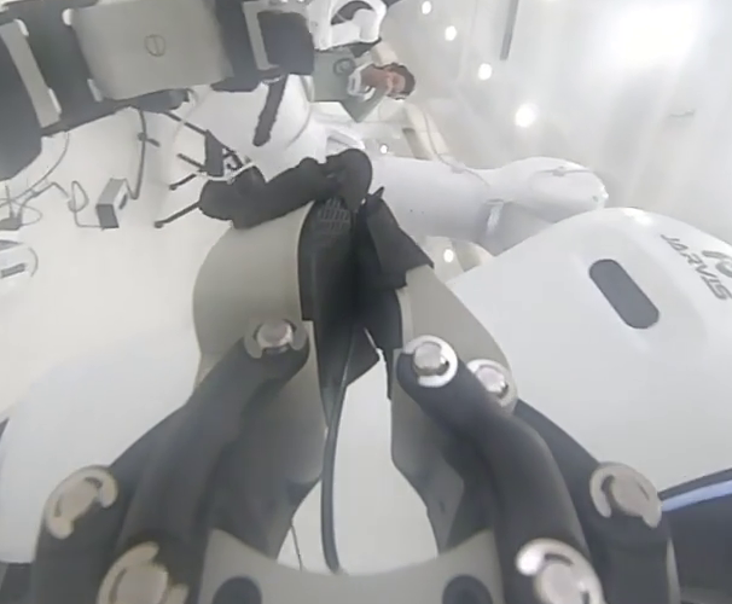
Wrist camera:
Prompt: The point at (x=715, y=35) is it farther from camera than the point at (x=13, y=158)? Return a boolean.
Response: True

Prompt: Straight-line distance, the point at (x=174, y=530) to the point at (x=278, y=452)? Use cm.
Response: ~2.6 cm.

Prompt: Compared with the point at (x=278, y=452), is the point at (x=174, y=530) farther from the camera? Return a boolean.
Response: False

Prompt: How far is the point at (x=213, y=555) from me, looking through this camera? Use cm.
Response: ~6.7 cm.

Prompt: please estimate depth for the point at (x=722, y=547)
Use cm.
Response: ~35.6 cm.

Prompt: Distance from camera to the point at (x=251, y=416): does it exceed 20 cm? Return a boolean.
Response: False

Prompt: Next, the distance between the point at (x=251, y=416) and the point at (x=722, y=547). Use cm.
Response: ~38.2 cm.

